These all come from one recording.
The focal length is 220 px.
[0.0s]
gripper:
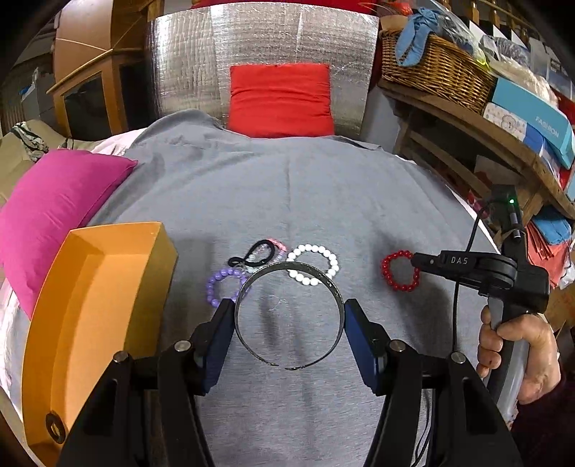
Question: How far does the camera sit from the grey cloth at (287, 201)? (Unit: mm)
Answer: Depth: 386 mm.

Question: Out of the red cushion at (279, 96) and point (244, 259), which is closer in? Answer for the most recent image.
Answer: Point (244, 259) is in front.

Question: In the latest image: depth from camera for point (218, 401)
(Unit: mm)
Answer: The camera is 169 mm from point (218, 401).

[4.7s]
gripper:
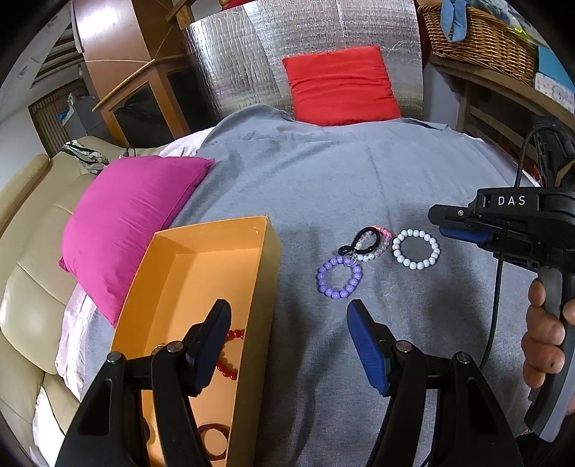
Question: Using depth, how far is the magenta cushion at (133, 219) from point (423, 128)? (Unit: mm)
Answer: Somewhere around 790 mm.

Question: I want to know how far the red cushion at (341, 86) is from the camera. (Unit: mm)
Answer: Roughly 644 mm from the viewpoint.

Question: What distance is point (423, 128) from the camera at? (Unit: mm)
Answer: I'd estimate 512 mm.

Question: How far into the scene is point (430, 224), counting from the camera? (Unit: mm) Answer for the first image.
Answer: Depth: 373 mm.

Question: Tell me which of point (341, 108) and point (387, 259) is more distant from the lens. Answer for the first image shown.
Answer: The more distant is point (341, 108).

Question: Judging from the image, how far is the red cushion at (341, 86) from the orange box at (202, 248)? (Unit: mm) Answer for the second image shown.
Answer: It comes to 752 mm.

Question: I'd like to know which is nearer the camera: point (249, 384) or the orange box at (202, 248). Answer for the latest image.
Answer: It looks like point (249, 384) is nearer.

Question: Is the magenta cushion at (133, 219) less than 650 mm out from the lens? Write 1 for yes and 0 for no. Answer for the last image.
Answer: 1

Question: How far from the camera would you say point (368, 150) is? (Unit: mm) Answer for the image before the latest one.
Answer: Its depth is about 635 mm.

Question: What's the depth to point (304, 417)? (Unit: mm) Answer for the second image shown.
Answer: Depth: 168 mm.

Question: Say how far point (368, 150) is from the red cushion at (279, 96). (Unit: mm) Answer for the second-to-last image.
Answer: I'd say 392 mm.

